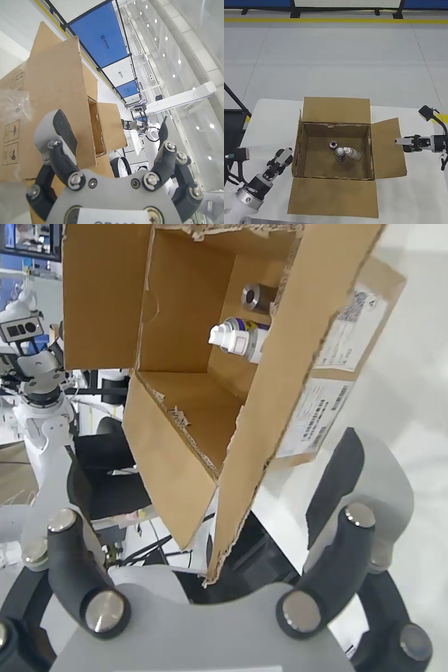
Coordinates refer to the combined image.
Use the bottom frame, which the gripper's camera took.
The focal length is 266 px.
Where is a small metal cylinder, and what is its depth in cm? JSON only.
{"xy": [256, 296], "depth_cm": 35.7}
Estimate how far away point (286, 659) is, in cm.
5.1
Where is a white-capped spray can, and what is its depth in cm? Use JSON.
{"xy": [237, 339], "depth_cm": 34.0}
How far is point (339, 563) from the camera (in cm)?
6.3
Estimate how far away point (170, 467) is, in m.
0.357
